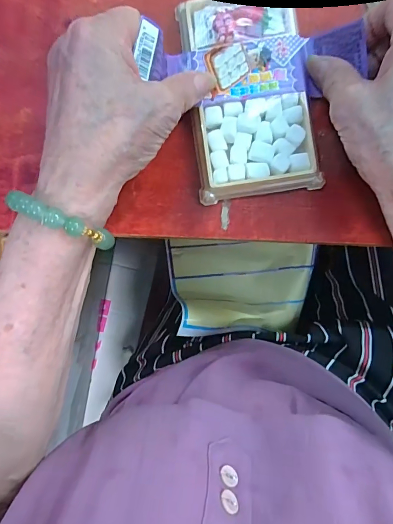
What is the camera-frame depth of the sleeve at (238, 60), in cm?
22.1
